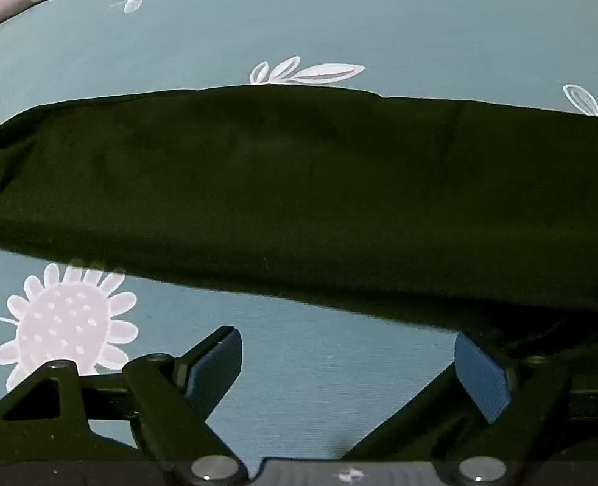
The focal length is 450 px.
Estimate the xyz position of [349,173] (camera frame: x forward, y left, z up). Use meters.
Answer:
(0.315, -0.035, 0.049)

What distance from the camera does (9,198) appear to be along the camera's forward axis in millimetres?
400

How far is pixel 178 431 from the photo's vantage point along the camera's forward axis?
0.07 m

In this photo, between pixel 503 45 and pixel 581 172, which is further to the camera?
pixel 503 45

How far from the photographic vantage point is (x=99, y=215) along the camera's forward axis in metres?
0.35

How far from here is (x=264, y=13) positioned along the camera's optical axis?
0.52 metres

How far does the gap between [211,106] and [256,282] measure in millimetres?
188

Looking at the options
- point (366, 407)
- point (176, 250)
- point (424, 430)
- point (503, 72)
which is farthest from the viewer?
point (503, 72)

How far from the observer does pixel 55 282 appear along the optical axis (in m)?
0.34

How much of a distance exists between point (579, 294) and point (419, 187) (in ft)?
0.42

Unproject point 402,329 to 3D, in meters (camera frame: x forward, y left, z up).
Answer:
(0.254, -0.059, -0.050)

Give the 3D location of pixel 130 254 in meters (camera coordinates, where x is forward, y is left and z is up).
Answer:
(0.327, 0.128, -0.009)

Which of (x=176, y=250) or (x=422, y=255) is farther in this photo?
(x=176, y=250)

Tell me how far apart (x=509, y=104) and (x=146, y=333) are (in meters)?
0.34

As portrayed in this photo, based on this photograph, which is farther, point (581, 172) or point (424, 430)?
point (581, 172)

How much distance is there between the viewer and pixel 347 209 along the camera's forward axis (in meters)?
0.29

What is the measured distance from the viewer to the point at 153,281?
1.051 ft

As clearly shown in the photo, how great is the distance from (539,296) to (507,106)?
183 millimetres

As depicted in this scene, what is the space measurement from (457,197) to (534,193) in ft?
0.17

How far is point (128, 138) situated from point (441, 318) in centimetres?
32.1

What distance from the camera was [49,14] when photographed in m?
0.81

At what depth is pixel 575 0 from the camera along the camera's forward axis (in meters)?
0.43

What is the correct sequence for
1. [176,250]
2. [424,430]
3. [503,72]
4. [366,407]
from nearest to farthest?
[424,430], [366,407], [176,250], [503,72]
